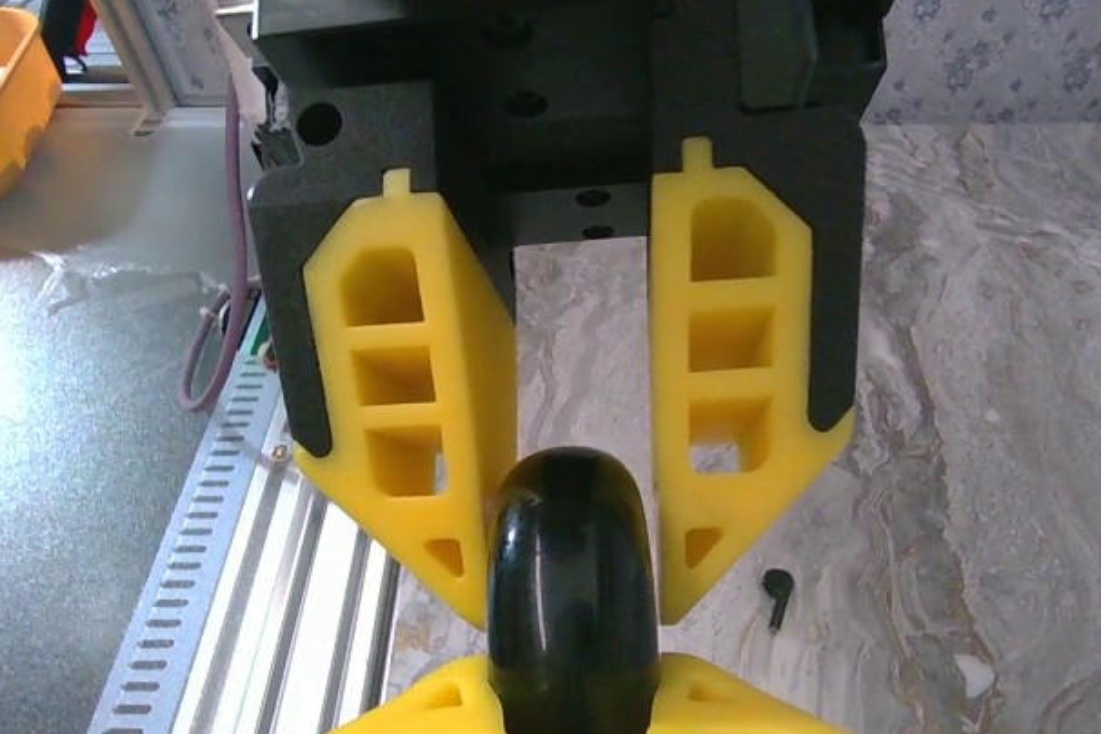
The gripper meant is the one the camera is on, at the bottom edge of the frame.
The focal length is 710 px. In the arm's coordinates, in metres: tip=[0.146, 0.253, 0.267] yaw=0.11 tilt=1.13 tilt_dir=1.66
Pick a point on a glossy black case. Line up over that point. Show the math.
Glossy black case: at (571, 614)
Where the gripper would land: (577, 701)
Offset right in the image ≈ -0.002 m
Offset up in the image ≈ 0.001 m
Image right, in the arm's axes = (cos(yaw), sin(yaw)) = (cos(0.11), sin(0.11)) = (0.994, 0.110)
Image up, in the arm's axes = (-sin(yaw), cos(yaw)) = (-0.110, 0.994)
Move = offset right × image right + offset up × image up = -0.002 × (0.994, 0.110) + 0.001 × (-0.110, 0.994) = (-0.002, 0.001) m
Target = tip + move = (0.146, 0.253) + (-0.002, 0.001) = (0.144, 0.254) m
Distance to move = √((-0.002)² + 0.001²) = 0.002 m
Already lined up (within 0.02 m)? 0.002 < 0.02, so yes
